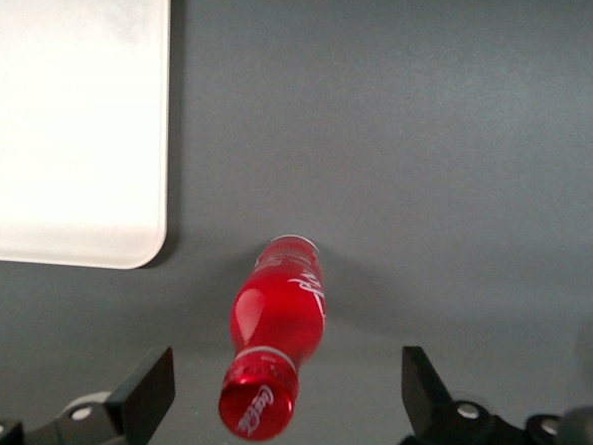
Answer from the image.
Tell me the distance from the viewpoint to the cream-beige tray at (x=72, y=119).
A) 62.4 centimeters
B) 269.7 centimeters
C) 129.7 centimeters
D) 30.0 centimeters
D
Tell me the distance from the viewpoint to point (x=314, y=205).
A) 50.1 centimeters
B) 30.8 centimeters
B
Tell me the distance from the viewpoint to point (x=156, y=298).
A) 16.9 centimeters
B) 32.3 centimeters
B
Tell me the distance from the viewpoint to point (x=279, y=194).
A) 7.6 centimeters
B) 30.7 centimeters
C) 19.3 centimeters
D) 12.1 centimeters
B
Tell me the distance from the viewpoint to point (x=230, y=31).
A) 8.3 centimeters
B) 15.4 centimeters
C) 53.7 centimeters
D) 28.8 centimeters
D
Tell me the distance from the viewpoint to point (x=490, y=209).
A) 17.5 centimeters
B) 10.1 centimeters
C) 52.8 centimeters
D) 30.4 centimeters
D
